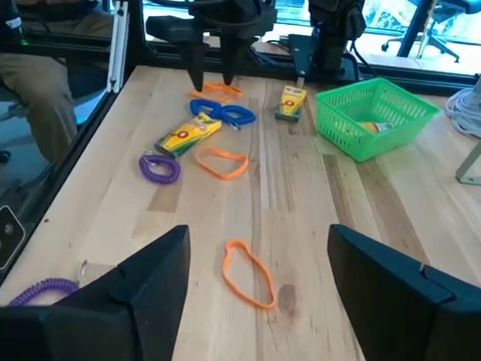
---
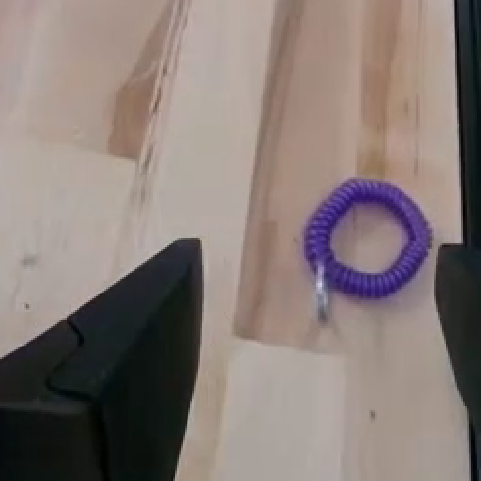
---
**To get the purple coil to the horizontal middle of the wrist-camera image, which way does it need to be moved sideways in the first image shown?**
right

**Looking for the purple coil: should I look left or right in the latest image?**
right

